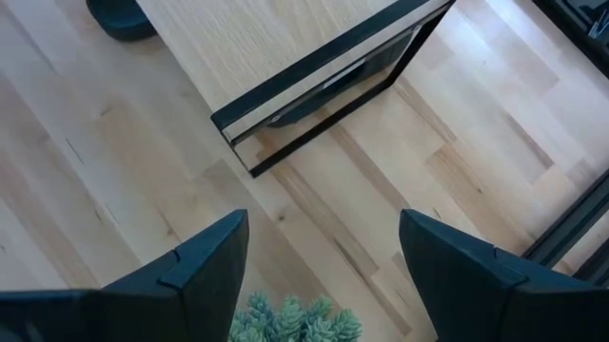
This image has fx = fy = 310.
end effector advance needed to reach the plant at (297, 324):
78 mm.
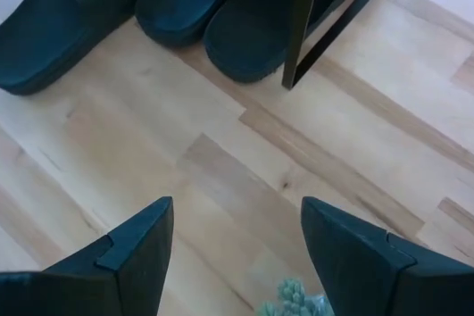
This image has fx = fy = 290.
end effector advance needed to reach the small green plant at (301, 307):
39 mm.
